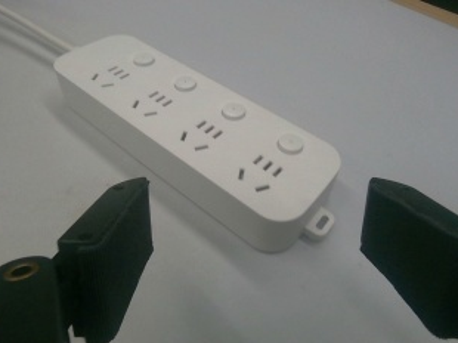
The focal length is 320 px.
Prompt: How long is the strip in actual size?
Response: about 208 mm

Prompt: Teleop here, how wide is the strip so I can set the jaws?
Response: about 73 mm

